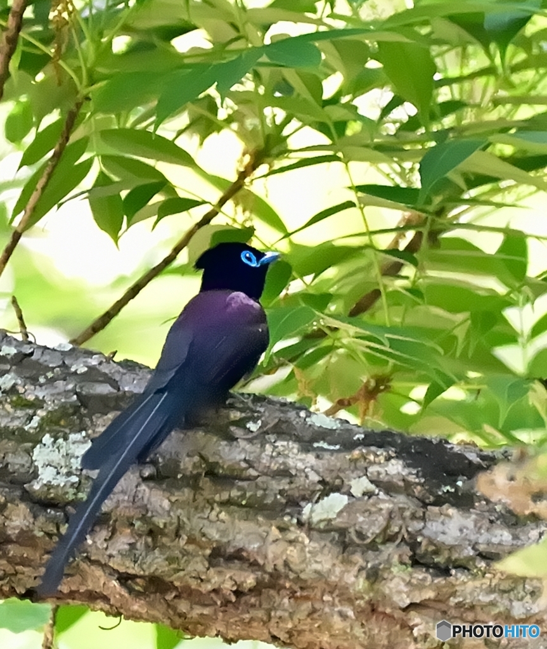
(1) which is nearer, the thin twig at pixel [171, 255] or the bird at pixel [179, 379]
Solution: The bird
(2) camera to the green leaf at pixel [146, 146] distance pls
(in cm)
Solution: Around 66.2 centimeters
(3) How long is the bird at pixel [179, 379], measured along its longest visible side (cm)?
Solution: Around 21.8 centimeters
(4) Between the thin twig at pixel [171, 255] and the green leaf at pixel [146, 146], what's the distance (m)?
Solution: Around 0.085 meters
